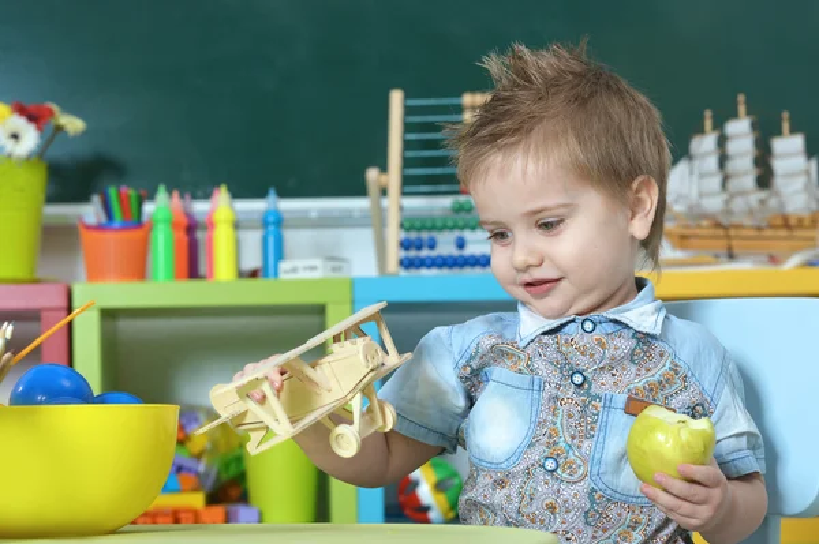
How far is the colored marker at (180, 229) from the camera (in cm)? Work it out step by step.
Edge pixels: (178, 190), (183, 279)
Physical size parallel to the image plane: about 18.4 cm
Size in the image = sqrt((183 - 178)^2 + (279 - 190)^2) = 89 px
Focal length: about 1090 px
Depth = focal length * physical size / size in the image = 1090 * 18.4 / 89 = 225.3 cm
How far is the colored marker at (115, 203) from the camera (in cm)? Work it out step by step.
Edge pixels: (111, 185), (117, 221)
Physical size parallel to the image plane: about 7.4 cm
Size in the image = sqrt((117 - 111)^2 + (221 - 185)^2) = 36 px
Depth = focal length * physical size / size in the image = 1090 * 7.4 / 36 = 224.1 cm
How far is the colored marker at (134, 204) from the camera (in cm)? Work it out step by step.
Edge pixels: (134, 188), (138, 222)
Physical size parallel to the image plane: about 6.7 cm
Size in the image = sqrt((138 - 134)^2 + (222 - 188)^2) = 34 px
Depth = focal length * physical size / size in the image = 1090 * 6.7 / 34 = 214.8 cm
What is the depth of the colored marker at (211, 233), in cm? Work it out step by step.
Edge pixels: (214, 188), (207, 279)
Physical size parallel to the image plane: about 19.0 cm
Size in the image = sqrt((214 - 207)^2 + (279 - 188)^2) = 91 px
Depth = focal length * physical size / size in the image = 1090 * 19.0 / 91 = 227.6 cm
